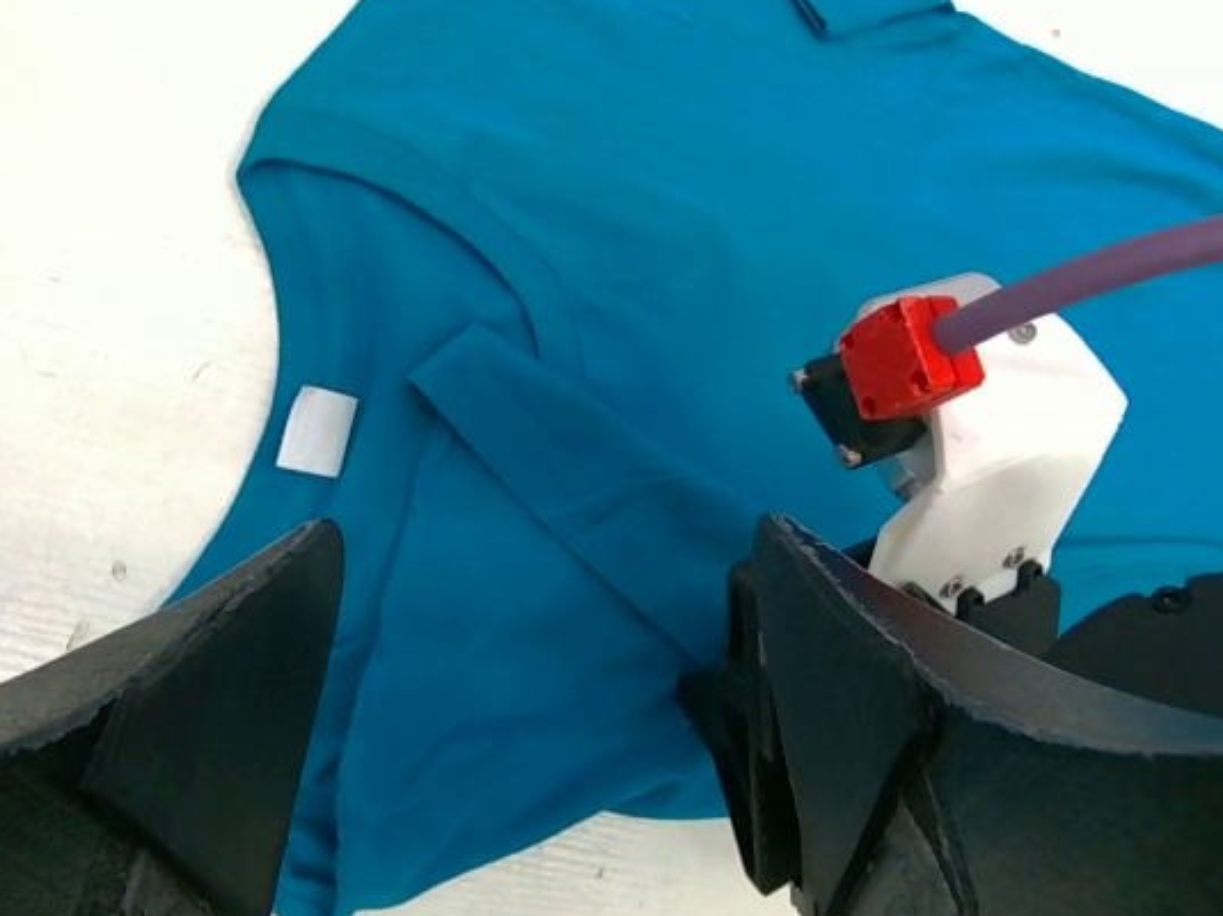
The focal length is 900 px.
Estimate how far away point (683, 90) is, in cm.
33.3
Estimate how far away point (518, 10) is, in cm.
31.2
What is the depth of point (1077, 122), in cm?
40.2
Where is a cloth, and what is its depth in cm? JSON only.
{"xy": [642, 115], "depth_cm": 32.6}
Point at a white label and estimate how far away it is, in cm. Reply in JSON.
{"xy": [321, 417], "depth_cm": 27.6}
